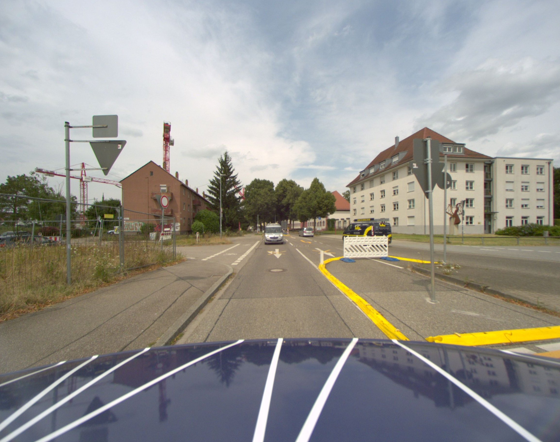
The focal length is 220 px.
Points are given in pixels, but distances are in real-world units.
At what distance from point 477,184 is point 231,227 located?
43002 millimetres

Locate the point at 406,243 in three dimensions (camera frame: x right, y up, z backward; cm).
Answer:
(1211, -217, -2113)

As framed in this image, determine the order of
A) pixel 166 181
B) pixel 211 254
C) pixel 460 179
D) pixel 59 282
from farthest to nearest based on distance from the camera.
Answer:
pixel 166 181 > pixel 460 179 > pixel 211 254 > pixel 59 282

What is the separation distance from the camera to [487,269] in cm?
813

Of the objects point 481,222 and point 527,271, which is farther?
point 481,222

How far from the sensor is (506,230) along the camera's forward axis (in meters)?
30.1

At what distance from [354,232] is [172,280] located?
15941 millimetres

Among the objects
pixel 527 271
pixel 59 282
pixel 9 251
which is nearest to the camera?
pixel 59 282

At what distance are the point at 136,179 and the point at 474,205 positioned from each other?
2150 inches

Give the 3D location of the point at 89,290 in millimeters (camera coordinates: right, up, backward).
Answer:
(-4362, -1600, -5030)

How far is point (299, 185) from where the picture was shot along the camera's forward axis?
72840mm

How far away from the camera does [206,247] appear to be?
65.7 feet

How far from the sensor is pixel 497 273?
746 centimetres

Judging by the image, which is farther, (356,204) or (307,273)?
(356,204)

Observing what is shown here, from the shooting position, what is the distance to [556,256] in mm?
11842

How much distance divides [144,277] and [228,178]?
150 feet

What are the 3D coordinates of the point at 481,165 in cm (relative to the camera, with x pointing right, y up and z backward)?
(3102, 844, -3427)

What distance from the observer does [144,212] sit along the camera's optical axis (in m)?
37.9

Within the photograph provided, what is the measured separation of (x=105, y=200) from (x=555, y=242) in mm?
86987

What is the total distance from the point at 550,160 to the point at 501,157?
942cm

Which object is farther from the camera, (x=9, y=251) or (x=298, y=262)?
(x=298, y=262)

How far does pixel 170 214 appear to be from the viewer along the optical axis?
37468 millimetres

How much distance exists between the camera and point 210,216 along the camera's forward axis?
4357cm
